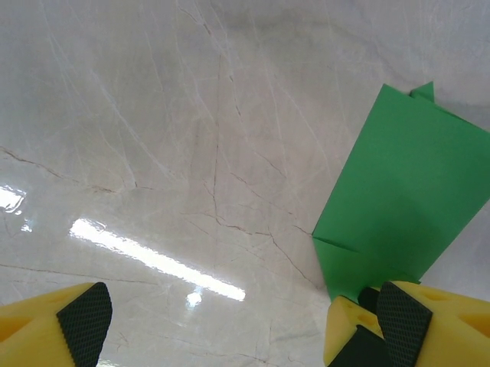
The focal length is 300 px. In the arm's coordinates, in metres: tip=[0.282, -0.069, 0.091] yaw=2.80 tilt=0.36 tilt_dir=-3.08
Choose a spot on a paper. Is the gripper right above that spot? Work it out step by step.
Paper: at (398, 191)
Going straight down, the gripper lands at: (195, 209)
Error right in the image: about 0.135 m
Error up in the image: about -0.005 m, ignoring height (the point only appears above the landing spot because of the viewpoint)
Image right, in the arm's axes = (cos(yaw), sin(yaw)) = (cos(2.80), sin(2.80)) = (-0.942, 0.335)
Image up, in the arm's axes = (-sin(yaw), cos(yaw)) = (-0.335, -0.942)
Move = error right * image right + error up * image up = 0.135 * (-0.942, 0.335) + (-0.005) * (-0.335, -0.942) = (-0.125, 0.050) m
New position = tip + move = (0.282, -0.069) + (-0.125, 0.050) = (0.157, -0.019) m
Length of the move = sqrt((-0.125)^2 + 0.050^2) = 0.135 m
Lined up (within 0.02 m)? 0.135 >= 0.02, so no
